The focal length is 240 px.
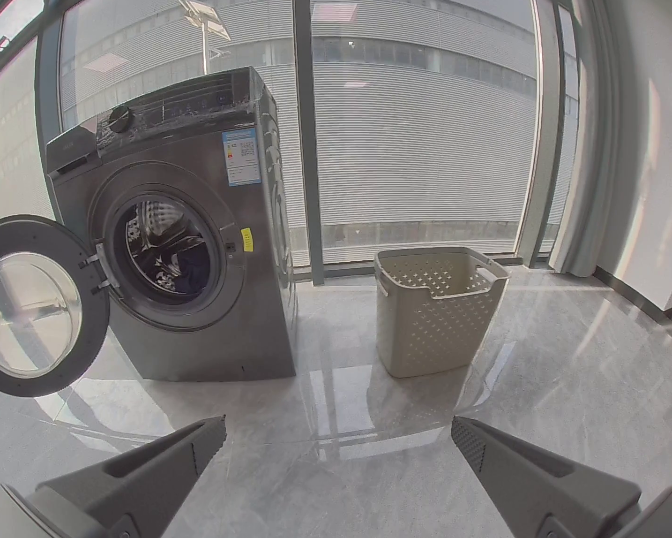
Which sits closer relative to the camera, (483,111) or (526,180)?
(483,111)

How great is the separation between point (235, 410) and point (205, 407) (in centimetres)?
10.3

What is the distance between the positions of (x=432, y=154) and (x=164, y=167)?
1.232 m

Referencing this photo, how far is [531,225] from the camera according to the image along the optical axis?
1409 mm

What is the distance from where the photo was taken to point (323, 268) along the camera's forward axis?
1.288 m

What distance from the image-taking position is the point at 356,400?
2.176 ft

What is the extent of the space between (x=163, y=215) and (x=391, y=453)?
819 mm

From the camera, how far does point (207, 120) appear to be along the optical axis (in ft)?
1.341

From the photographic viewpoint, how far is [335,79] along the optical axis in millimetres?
979

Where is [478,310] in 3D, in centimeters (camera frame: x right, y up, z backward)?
(41.0, -11.2, -63.5)

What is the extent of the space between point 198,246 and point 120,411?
2.168ft

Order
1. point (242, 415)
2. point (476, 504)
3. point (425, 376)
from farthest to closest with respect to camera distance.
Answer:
point (425, 376) > point (242, 415) > point (476, 504)

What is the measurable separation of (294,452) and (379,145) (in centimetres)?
130.3

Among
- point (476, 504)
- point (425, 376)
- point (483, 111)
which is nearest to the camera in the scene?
point (476, 504)

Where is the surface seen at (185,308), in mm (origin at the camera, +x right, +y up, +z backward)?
(-409, -100, -590)

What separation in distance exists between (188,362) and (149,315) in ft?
0.648

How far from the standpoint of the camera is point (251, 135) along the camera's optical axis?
439mm

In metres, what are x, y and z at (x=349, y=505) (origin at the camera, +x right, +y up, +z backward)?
(0.032, -0.522, -0.390)

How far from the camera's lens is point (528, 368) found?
706 mm

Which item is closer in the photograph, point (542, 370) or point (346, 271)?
point (542, 370)

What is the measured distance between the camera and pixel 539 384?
24.99 inches

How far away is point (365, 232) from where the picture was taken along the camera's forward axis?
136.8 cm

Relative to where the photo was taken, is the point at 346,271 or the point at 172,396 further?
the point at 346,271
